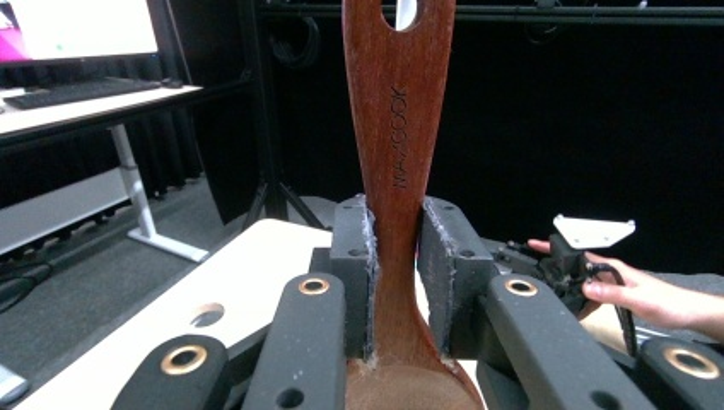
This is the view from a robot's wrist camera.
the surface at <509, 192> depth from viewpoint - 137.7 cm.
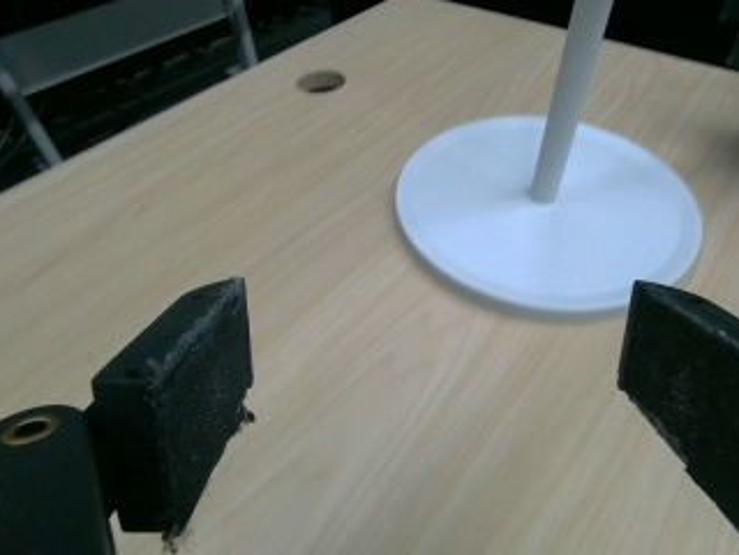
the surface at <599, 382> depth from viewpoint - 26.2 cm.
